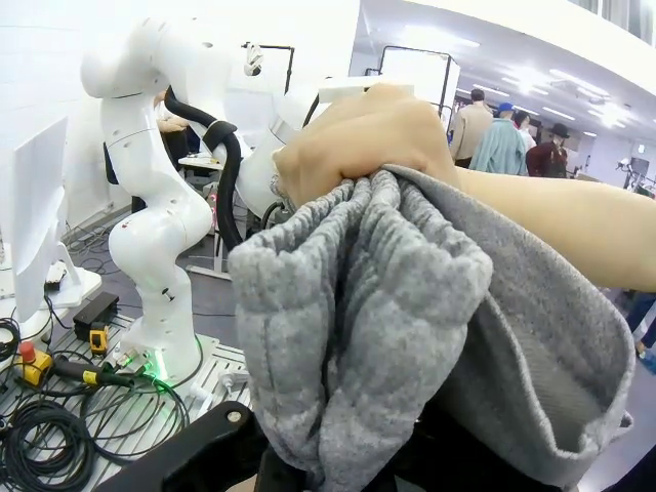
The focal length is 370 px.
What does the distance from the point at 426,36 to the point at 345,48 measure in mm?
1750

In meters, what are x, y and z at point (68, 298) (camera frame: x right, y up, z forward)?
(-0.693, -0.112, 0.815)

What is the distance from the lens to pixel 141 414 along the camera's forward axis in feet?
2.138

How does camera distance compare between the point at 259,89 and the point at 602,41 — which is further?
the point at 602,41

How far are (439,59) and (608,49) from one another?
2.149 metres

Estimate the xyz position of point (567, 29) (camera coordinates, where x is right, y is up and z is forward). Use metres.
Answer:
(2.593, 2.468, 2.868)

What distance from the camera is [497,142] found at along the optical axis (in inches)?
134.11

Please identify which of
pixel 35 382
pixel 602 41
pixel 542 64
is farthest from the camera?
pixel 542 64

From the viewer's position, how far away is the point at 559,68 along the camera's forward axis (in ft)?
12.764

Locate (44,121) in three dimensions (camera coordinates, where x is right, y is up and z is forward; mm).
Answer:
(-2071, 987, 2009)

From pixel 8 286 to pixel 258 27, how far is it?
12.059 ft

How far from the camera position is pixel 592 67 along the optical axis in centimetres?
321.0

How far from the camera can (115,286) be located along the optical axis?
88.39 inches

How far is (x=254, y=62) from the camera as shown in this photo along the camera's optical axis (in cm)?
221.8

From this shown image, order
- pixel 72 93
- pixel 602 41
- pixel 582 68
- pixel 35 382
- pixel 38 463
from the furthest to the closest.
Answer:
pixel 582 68 → pixel 602 41 → pixel 72 93 → pixel 35 382 → pixel 38 463

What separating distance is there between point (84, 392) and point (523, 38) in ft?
15.461

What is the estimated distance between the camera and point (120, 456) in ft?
1.779

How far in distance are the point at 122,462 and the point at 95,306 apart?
44.5 cm

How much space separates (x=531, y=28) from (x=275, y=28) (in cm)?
277.5

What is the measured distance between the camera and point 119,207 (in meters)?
3.251

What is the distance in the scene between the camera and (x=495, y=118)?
11.596 feet

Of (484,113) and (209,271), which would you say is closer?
(209,271)

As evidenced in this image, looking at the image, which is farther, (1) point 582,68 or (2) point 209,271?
(1) point 582,68
